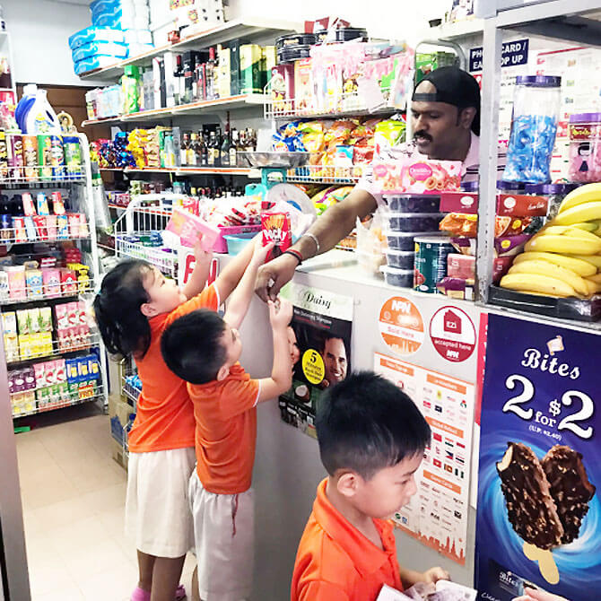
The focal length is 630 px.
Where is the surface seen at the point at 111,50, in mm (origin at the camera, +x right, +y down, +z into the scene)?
(-2023, -2676, 6734)

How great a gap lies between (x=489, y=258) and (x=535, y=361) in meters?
0.22

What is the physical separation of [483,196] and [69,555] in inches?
115

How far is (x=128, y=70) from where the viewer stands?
6152mm

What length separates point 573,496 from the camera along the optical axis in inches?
46.1

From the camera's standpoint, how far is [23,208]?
475 centimetres

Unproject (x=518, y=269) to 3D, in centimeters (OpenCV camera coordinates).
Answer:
(44, -6, 127)

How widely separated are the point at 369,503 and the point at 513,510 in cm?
30

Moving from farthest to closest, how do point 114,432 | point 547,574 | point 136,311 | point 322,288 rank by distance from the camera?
point 114,432 → point 136,311 → point 322,288 → point 547,574

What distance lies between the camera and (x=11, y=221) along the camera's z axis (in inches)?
182

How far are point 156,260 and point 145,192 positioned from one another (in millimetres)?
3224

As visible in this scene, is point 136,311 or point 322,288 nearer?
point 322,288

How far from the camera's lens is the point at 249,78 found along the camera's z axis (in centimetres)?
431

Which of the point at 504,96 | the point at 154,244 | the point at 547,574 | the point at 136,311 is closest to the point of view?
the point at 547,574

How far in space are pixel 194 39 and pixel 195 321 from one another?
366 centimetres

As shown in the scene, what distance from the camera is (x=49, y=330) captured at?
484 centimetres

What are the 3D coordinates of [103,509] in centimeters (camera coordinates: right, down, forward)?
(-114, 121, 364)

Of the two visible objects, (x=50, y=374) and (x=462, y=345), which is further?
(x=50, y=374)

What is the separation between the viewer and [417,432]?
1.26m

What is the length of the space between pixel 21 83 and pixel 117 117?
1.56 meters

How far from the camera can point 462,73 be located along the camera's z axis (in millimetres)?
2375

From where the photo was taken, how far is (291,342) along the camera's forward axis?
6.35 ft
